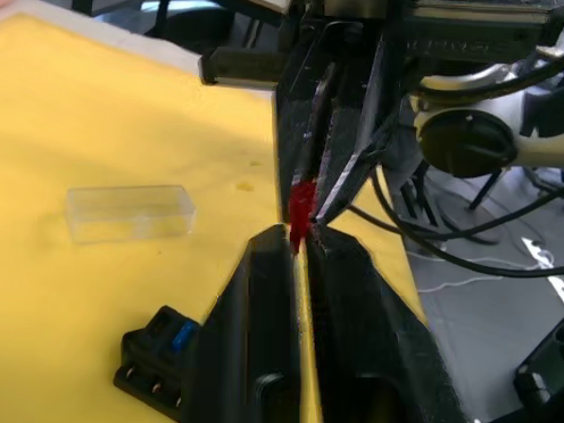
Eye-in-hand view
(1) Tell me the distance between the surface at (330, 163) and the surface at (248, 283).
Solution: 4 centimetres
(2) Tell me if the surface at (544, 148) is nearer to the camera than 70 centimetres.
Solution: Yes
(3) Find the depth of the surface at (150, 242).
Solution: 32 centimetres
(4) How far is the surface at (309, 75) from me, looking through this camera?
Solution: 13 centimetres
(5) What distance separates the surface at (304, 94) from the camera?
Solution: 12 centimetres
